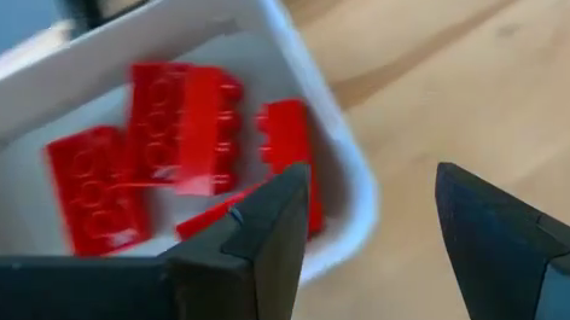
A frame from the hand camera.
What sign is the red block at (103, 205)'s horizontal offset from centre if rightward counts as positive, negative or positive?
Negative.
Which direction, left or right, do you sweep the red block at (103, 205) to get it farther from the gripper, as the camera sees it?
Left.
